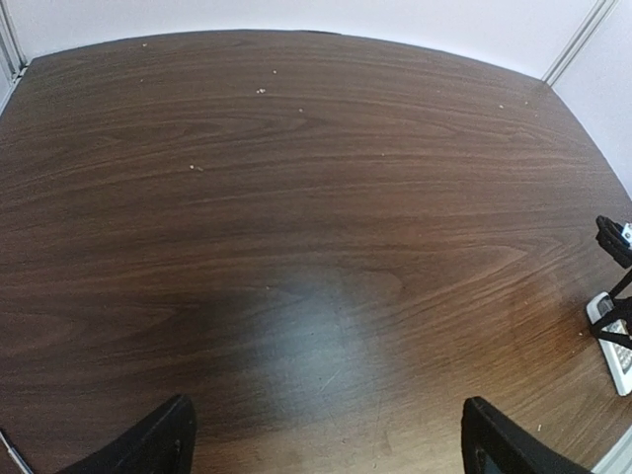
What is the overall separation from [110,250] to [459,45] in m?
0.71

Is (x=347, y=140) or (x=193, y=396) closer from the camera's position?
(x=193, y=396)

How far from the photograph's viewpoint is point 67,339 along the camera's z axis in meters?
0.19

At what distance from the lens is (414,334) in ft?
0.86

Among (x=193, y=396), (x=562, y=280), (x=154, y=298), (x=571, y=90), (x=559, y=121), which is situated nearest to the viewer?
(x=193, y=396)

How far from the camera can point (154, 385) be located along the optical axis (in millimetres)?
198

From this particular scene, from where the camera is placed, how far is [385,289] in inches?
10.81

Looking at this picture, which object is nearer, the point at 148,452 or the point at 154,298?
the point at 148,452

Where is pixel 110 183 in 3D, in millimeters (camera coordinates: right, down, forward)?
(-200, -59, 263)

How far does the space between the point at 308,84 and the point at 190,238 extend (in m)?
0.26

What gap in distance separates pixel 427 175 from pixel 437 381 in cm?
22.0

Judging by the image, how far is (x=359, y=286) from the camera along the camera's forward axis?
271 millimetres

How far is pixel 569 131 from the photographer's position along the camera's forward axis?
1.809ft

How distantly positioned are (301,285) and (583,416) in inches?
13.26

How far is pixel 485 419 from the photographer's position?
7.7 cm

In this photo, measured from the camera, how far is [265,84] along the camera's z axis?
37.1cm

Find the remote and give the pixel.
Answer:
(620, 363)

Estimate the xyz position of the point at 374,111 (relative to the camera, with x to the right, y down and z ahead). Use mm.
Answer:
(63, -170, 391)
